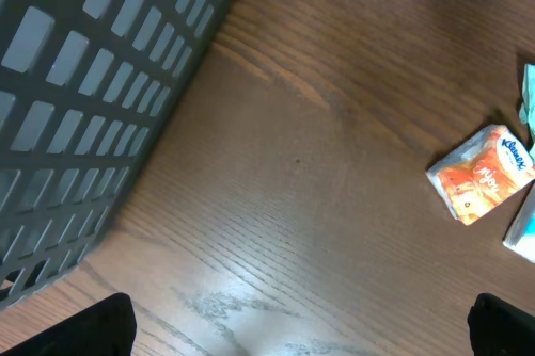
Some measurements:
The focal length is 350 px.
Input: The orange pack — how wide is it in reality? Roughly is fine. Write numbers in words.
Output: Seven centimetres
